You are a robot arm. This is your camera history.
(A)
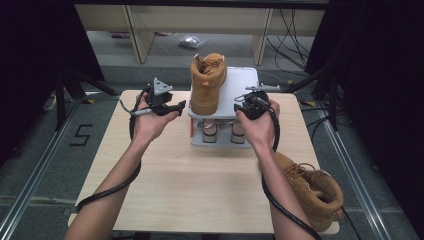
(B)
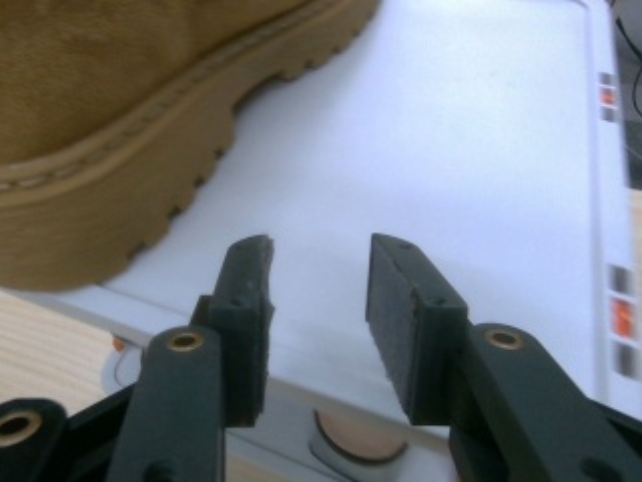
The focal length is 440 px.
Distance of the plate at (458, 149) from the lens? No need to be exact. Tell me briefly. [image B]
19cm.
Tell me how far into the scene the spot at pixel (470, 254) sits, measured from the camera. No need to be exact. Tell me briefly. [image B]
Close to 16cm.
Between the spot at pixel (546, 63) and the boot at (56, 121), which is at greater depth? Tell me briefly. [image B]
The spot at pixel (546, 63) is further.
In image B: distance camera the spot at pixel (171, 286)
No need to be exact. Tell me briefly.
About 14cm from the camera.
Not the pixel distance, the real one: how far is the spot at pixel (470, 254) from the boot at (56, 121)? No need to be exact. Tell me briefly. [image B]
The distance is about 13cm.
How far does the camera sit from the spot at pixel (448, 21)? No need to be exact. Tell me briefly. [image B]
Approximately 25cm.
